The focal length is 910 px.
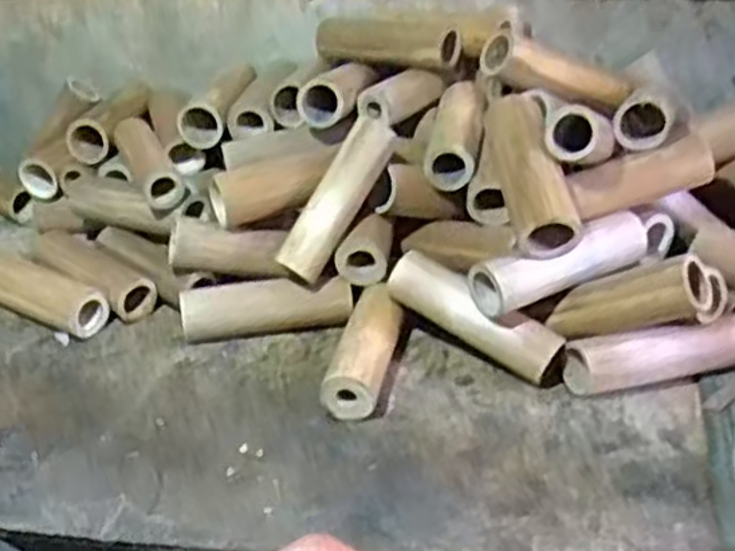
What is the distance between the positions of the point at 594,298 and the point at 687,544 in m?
0.24

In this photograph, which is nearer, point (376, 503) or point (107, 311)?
point (376, 503)

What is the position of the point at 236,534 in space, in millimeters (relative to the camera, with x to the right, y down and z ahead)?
(-106, 209, 724)

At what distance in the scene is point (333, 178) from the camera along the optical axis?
95.7 centimetres

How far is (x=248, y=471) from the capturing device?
787 millimetres

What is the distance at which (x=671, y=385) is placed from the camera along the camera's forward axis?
35.41 inches

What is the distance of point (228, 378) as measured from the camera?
91.0 centimetres

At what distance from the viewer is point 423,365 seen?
0.93 metres

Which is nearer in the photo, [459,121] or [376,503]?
[376,503]

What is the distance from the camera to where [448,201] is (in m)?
0.99

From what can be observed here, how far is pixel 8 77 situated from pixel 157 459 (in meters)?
0.75

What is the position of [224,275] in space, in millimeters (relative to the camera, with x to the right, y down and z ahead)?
(-159, 0, 1003)

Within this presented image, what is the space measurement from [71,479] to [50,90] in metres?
0.70

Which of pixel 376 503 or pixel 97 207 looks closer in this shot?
pixel 376 503

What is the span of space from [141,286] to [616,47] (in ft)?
2.15

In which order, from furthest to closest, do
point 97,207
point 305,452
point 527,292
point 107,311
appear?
point 97,207 → point 107,311 → point 527,292 → point 305,452

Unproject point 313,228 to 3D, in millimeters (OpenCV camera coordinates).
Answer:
(-58, -49, 956)

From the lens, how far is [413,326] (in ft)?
3.19

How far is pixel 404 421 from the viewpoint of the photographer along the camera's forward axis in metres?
0.84

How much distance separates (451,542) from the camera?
2.323 feet

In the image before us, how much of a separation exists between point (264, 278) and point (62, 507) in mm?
333

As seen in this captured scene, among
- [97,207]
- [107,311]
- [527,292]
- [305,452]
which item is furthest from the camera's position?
[97,207]

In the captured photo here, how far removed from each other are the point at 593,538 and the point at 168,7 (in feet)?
2.90
